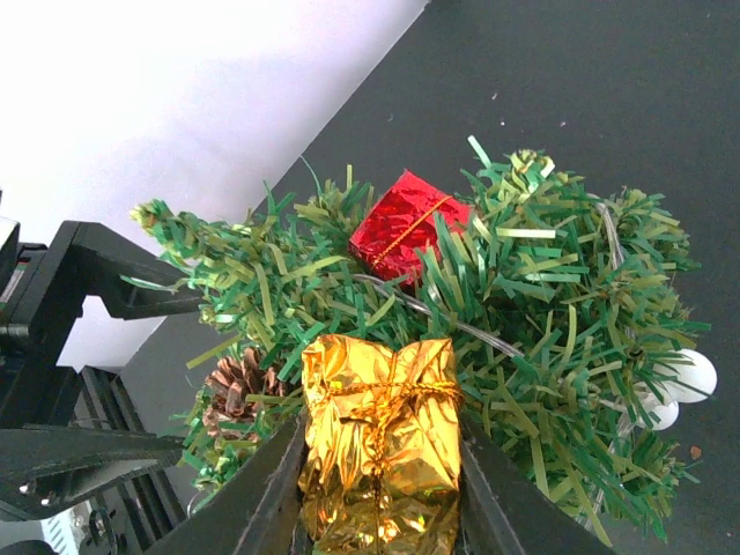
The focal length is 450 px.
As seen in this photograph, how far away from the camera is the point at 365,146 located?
0.54m

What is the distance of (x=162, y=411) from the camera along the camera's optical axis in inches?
20.27

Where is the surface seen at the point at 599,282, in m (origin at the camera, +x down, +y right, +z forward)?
(0.001, 0.064, 0.124)

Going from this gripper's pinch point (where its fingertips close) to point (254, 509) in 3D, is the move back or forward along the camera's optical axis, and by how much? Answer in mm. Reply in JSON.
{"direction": "back", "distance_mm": 38}

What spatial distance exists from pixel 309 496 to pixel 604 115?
0.44 m

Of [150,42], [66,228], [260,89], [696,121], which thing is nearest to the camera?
[66,228]

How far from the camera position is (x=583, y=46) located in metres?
0.45

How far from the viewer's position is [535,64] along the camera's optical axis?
1.533 feet

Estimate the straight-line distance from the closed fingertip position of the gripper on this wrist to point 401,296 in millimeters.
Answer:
44

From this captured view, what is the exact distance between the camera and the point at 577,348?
116 millimetres

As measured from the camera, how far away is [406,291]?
13.5 centimetres

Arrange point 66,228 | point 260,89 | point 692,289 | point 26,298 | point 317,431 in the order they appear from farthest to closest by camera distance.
point 260,89 > point 692,289 > point 66,228 > point 26,298 > point 317,431

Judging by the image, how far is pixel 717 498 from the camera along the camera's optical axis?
26.5 centimetres

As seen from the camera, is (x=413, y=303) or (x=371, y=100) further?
(x=371, y=100)

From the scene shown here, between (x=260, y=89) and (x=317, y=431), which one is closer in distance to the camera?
(x=317, y=431)

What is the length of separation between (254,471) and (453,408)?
36 millimetres

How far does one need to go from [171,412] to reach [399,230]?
458mm

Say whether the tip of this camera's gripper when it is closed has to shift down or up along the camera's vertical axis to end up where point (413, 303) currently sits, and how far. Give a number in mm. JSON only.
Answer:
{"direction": "up", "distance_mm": 27}

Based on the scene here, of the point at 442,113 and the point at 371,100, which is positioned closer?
the point at 442,113

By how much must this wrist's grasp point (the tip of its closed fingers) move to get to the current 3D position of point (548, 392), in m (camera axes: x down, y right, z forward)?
(-0.006, 0.042, 0.014)

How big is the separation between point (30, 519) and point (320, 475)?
202mm

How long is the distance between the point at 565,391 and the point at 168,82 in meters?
0.53

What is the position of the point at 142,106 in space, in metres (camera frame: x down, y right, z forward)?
(-0.188, -0.243, 0.489)

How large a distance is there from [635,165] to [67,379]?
430 millimetres

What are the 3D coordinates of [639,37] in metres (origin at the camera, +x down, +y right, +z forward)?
(-0.228, 0.259, 0.421)

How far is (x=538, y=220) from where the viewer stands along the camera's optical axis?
4.38 inches

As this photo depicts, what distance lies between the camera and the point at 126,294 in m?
0.26
